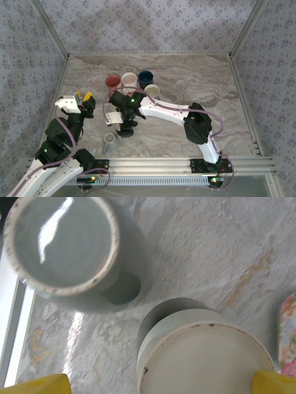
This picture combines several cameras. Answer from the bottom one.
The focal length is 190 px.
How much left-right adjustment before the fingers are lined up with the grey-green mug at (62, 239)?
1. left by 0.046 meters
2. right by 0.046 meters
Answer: 1
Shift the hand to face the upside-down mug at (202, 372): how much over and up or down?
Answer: Right by 0.020 meters, then up by 0.006 meters.
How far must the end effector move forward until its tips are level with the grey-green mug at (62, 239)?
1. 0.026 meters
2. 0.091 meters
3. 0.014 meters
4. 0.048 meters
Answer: 1
